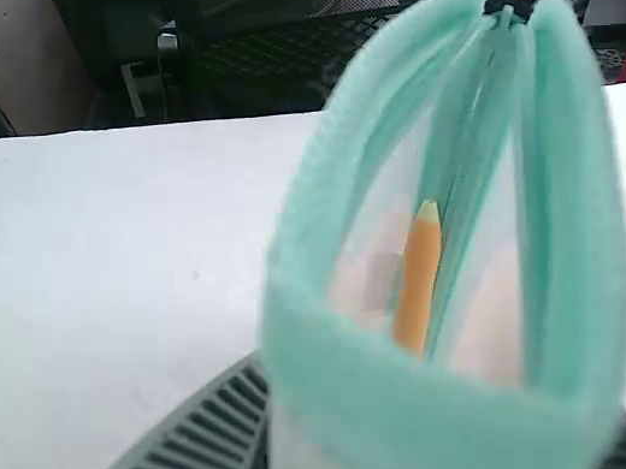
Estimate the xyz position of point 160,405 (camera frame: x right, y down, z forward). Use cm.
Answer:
(-7.7, 8.7, 28.2)

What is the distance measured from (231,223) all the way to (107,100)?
2.831ft

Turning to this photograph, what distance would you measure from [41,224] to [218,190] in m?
0.122

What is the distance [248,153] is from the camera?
1.459 ft

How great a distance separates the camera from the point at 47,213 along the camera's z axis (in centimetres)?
40.0

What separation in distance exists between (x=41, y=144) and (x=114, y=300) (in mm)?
197

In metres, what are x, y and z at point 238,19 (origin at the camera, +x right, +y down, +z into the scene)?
(-0.089, -0.260, 0.664)

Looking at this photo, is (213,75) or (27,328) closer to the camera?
(27,328)

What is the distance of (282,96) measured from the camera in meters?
0.737

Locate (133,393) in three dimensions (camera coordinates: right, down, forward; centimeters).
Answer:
(-9.3, 8.3, 28.8)

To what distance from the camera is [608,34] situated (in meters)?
1.612

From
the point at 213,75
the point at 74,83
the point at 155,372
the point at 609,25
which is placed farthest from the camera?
the point at 609,25

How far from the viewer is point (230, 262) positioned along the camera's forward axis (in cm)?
35.7

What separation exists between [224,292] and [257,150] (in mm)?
150

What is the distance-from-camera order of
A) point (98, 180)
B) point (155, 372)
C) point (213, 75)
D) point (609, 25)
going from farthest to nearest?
point (609, 25) → point (213, 75) → point (98, 180) → point (155, 372)

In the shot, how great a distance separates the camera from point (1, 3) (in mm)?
786

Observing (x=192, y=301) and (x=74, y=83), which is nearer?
(x=192, y=301)

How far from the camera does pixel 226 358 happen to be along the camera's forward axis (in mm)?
301

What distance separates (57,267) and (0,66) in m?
0.547

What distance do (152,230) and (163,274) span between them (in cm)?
4.5

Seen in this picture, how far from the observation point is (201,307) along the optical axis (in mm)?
330

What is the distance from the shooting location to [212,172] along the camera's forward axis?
0.427 m

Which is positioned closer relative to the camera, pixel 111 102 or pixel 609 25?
pixel 111 102
